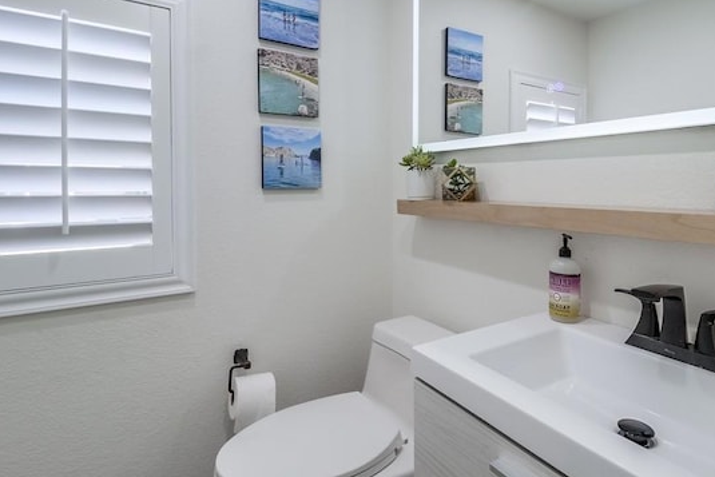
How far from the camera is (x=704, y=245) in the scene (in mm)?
825

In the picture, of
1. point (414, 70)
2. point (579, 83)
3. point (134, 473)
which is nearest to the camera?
point (579, 83)

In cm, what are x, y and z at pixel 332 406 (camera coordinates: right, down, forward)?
(-8, 55, 139)

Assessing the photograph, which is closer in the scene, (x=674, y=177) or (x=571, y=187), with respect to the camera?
(x=674, y=177)

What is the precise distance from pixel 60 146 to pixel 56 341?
0.55 metres

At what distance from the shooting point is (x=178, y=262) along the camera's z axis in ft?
4.61

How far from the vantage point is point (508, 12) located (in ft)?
4.32

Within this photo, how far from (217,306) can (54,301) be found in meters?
0.44

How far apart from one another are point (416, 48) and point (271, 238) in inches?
35.4

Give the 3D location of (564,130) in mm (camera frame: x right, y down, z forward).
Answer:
(554, -288, 1113)

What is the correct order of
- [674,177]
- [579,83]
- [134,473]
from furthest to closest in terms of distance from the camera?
1. [134,473]
2. [579,83]
3. [674,177]

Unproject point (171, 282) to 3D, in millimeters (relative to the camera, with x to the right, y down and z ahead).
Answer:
(-592, 143, 1401)

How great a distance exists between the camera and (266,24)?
1493 millimetres

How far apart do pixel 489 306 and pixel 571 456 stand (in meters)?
0.79

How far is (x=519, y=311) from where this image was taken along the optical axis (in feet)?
4.05

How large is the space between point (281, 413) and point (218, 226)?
0.64 m

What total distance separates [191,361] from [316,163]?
0.81 metres

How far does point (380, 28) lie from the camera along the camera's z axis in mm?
1753

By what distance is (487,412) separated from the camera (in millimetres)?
705

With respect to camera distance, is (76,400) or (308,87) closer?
(76,400)

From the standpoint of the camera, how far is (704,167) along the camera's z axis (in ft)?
2.75

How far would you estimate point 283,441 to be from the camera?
3.93 feet
